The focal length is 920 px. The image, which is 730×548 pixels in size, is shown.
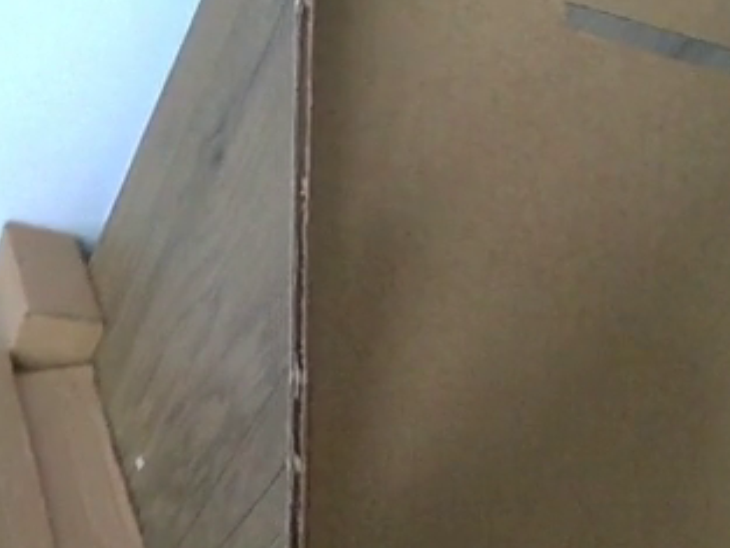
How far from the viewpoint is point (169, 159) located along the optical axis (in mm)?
538

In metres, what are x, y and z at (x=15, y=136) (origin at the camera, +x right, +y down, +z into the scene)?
(-0.219, -0.086, 0.567)

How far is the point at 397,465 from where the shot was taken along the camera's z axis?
0.115 metres

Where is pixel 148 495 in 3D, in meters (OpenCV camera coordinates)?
(-0.122, 0.125, 0.499)

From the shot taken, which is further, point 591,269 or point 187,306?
point 187,306

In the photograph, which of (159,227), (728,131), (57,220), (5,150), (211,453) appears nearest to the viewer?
(728,131)

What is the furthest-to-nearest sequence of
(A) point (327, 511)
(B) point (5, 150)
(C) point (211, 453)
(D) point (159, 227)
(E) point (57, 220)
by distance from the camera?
1. (E) point (57, 220)
2. (B) point (5, 150)
3. (D) point (159, 227)
4. (C) point (211, 453)
5. (A) point (327, 511)

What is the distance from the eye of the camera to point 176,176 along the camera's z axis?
52.7 cm

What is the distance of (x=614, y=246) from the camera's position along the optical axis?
5.50 inches

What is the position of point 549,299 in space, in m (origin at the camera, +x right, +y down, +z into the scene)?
(0.026, 0.004, 0.132)

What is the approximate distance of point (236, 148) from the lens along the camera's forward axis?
1.560 ft

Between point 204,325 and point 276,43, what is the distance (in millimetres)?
146

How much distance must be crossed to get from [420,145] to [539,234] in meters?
0.022

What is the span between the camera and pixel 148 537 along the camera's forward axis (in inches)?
19.35

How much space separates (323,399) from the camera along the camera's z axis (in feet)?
0.365

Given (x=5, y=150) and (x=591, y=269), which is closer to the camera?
(x=591, y=269)

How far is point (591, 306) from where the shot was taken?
5.31 inches

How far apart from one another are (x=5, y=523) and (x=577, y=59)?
42.1 cm

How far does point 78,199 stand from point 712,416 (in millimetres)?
541

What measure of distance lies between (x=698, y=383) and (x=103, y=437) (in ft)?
1.515

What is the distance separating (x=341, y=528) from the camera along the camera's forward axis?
11.0 centimetres

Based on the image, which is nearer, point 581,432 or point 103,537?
point 581,432

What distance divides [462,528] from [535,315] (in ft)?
0.105
